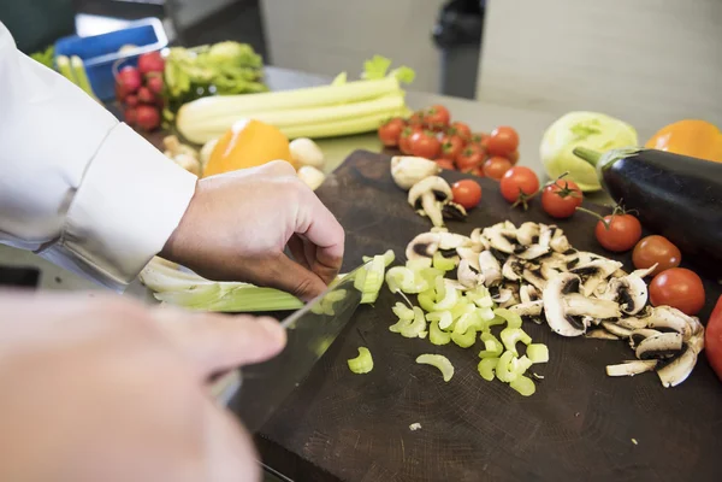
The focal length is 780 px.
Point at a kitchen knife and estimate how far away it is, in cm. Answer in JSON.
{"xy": [294, 357], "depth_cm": 53.2}
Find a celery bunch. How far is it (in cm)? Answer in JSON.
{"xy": [306, 106], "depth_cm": 98.0}
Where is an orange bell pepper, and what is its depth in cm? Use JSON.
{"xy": [248, 147], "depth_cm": 83.0}
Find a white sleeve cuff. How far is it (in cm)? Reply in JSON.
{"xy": [122, 210], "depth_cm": 60.8}
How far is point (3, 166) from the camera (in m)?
0.598
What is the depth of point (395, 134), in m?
0.946
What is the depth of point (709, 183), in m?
0.677
